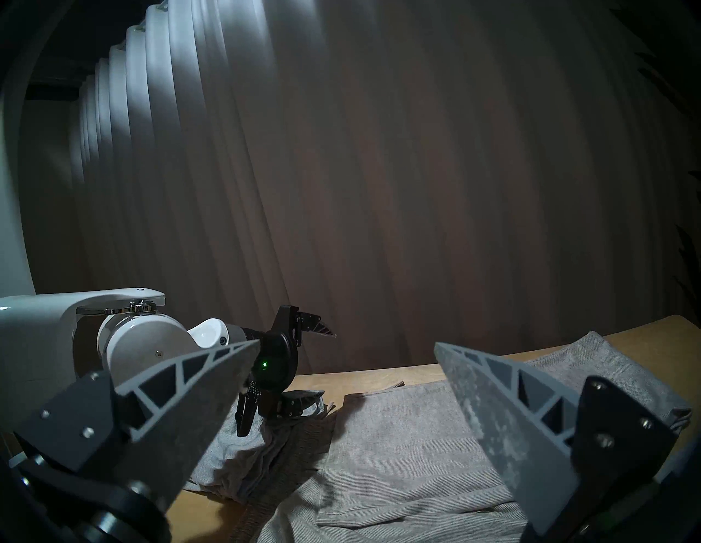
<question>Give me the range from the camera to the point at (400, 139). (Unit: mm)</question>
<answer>The camera sees the point at (400, 139) at a depth of 894 mm.</answer>
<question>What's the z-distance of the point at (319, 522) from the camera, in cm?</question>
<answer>The camera is separated from the point at (319, 522) by 21.4 cm.</answer>
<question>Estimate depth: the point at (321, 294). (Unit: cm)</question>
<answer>The point at (321, 294) lies at roughly 112.2 cm from the camera.</answer>
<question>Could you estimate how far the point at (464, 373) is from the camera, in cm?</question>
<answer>The z-distance from the camera to the point at (464, 373) is 8.8 cm.</answer>
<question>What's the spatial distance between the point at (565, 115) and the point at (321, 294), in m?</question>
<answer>The vector from the point at (565, 115) to the point at (321, 294) has a length of 1.081 m.</answer>
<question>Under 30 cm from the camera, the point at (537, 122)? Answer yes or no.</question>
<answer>No</answer>
